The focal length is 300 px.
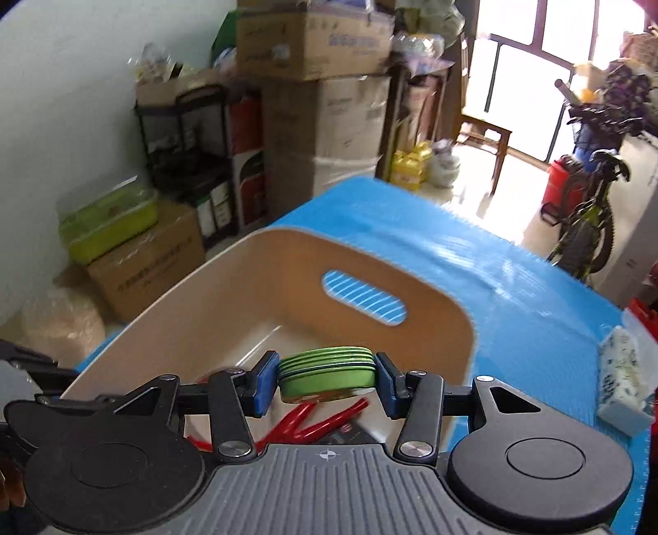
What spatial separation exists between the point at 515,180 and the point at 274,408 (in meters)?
2.385

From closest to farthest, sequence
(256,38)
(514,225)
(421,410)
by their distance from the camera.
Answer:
(421,410), (256,38), (514,225)

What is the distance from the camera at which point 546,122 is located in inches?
78.09

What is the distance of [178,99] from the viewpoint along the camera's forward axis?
2.208 ft

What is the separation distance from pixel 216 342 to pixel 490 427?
25.3cm

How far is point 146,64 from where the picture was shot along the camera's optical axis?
62.8cm

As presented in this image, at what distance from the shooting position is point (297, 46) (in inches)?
23.04

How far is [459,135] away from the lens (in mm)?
1585

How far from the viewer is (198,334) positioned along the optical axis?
245mm

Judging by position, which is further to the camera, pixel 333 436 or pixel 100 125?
pixel 100 125

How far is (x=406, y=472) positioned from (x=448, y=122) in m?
1.999

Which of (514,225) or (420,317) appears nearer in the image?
(420,317)

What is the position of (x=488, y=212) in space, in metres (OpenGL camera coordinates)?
(0.884, 0.426, -1.489)

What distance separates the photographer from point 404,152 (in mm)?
1440

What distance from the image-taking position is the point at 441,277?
0.405 meters

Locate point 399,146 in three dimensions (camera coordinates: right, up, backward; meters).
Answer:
(0.355, 0.709, -1.374)

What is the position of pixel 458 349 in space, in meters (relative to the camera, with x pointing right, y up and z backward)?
(0.094, -0.042, -0.203)

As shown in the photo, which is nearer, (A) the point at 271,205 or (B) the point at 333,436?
(B) the point at 333,436

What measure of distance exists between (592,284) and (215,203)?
167.2 cm

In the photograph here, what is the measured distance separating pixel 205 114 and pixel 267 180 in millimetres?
352

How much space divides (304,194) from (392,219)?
0.571 metres

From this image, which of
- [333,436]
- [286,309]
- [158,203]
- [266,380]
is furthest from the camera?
[158,203]

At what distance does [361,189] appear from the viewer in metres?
0.562
